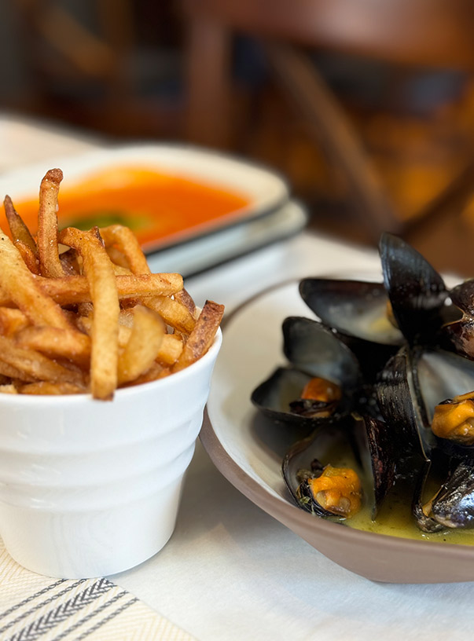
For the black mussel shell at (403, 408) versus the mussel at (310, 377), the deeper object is the mussel.
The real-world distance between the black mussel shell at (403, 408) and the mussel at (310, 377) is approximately 8.6 centimetres.
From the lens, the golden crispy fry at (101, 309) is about 42.8 centimetres away.
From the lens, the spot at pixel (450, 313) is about 54.5 centimetres away.
